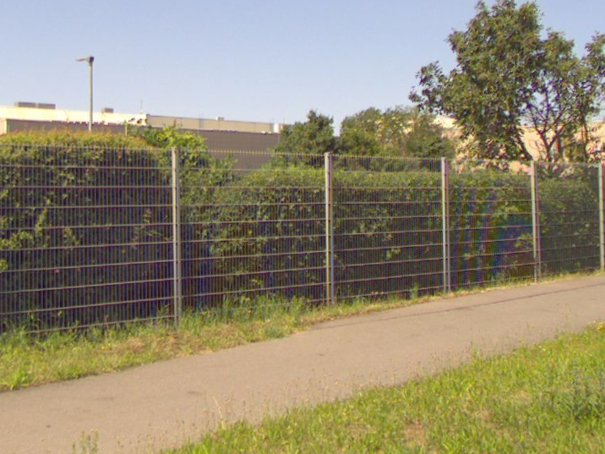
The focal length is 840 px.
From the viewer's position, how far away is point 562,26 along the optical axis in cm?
1671

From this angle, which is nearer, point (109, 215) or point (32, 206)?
point (32, 206)

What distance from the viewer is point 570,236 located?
16809 millimetres

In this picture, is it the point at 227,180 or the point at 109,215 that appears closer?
the point at 109,215

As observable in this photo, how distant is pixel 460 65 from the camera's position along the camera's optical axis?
1924 centimetres

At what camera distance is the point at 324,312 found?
10480 mm

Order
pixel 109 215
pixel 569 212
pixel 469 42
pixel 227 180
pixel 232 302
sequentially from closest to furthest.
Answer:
pixel 109 215 < pixel 232 302 < pixel 227 180 < pixel 569 212 < pixel 469 42

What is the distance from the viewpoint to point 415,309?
10785mm

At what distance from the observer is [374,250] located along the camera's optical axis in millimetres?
12651

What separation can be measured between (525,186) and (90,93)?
11.2 m

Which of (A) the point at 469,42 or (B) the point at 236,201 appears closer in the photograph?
(B) the point at 236,201

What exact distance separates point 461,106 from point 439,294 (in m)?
7.39

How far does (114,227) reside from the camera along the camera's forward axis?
9.42 m

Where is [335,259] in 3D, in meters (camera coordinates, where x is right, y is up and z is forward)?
(0.39, -0.40, 11.39)

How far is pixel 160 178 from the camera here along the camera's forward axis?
9.78m

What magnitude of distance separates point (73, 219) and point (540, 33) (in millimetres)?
12354

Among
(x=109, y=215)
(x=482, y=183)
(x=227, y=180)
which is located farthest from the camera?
(x=482, y=183)

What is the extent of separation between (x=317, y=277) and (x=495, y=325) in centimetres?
274

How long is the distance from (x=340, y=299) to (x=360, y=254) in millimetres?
1292

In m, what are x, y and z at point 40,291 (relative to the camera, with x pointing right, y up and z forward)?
(-2.83, -0.69, 8.84)

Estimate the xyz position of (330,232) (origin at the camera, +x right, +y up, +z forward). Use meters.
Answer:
(0.34, -0.07, 11.24)

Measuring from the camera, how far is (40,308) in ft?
28.8

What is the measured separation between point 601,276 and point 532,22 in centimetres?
609
